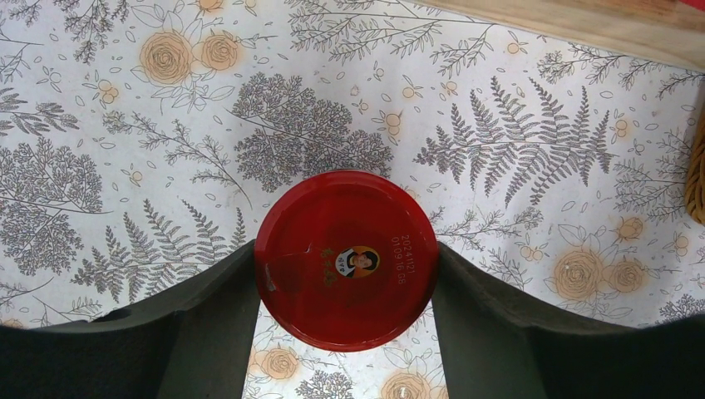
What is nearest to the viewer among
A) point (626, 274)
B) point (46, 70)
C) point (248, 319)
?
point (248, 319)

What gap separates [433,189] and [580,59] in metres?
0.15

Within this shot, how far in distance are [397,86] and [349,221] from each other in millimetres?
183

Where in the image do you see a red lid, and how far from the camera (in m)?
(347, 260), 0.123 m

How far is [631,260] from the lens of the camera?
0.945ft

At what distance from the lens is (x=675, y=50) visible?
25.3 cm

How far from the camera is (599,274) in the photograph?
0.946 feet

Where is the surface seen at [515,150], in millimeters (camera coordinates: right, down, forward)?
(127, -41, 279)

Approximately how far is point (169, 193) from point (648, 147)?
1.243 feet

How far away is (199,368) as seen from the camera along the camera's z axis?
0.08 meters

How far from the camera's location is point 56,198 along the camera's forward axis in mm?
274

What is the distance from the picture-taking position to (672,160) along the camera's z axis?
28.2 cm

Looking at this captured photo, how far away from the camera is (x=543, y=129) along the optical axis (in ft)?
0.91

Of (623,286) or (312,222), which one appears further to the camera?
(623,286)

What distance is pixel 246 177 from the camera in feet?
0.91

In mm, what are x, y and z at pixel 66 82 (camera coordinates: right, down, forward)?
(-218, -91, 268)

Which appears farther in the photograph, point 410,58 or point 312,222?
point 410,58

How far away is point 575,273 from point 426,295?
0.23 meters
